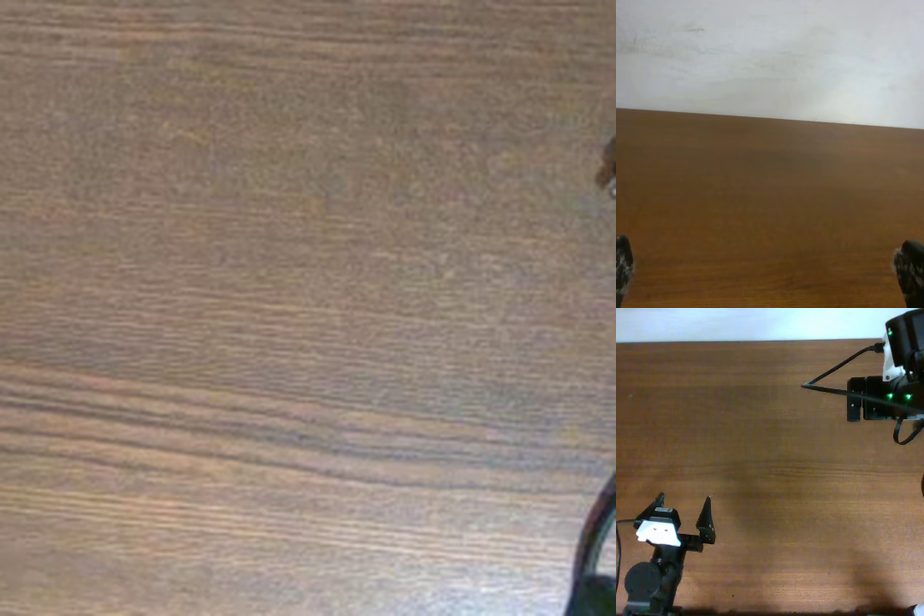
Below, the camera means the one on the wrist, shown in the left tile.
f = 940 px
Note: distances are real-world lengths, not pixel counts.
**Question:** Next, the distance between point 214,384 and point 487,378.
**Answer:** They're about 113 mm apart.

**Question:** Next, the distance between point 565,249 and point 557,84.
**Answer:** They're about 69 mm apart.

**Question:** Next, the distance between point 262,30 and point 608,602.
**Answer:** They're about 344 mm apart.

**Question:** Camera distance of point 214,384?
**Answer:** The camera is 398 mm from point 214,384.

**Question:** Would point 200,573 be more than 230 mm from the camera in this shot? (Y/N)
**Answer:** Y

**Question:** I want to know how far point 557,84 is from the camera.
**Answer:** Looks like 420 mm.

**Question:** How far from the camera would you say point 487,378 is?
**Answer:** About 414 mm from the camera.

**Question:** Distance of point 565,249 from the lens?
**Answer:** Around 420 mm.

